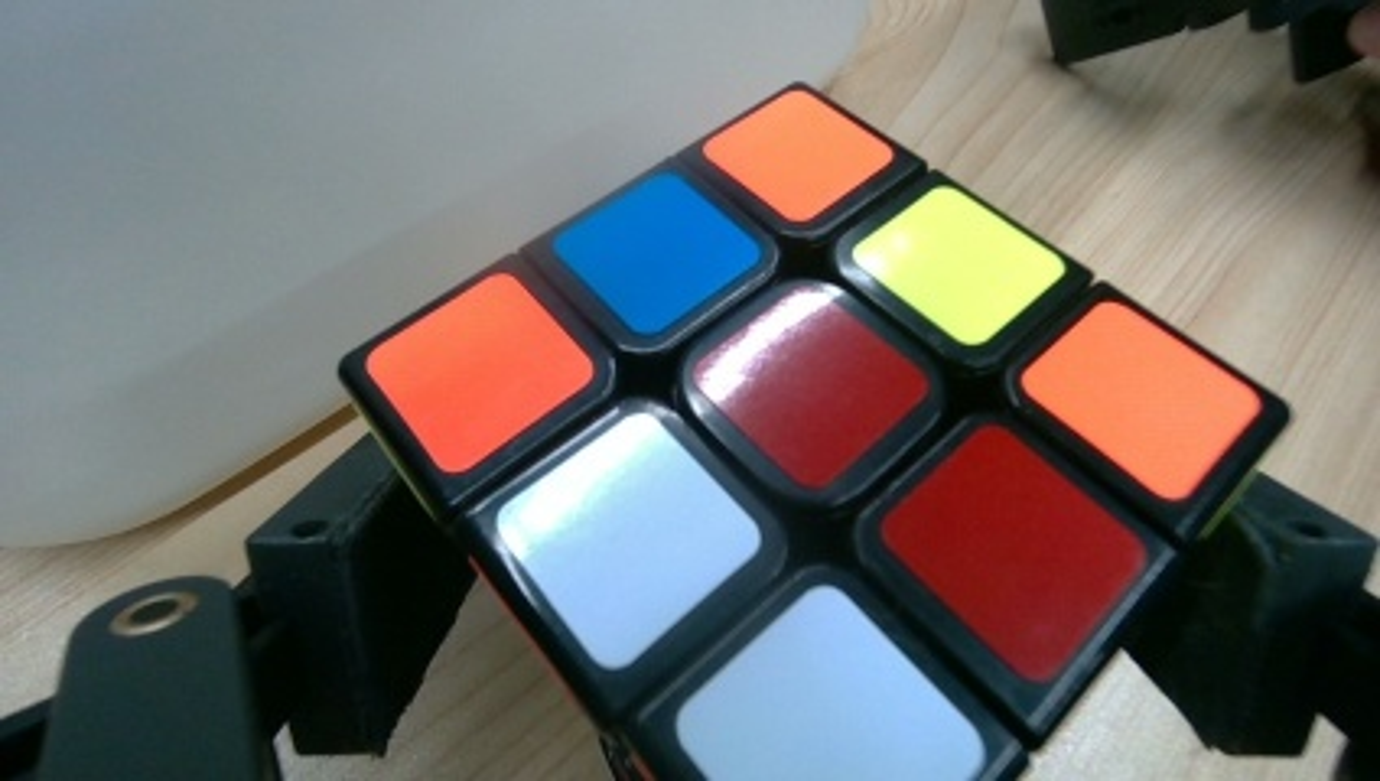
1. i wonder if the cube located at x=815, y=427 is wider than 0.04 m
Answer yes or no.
No
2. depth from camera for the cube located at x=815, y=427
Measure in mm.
50
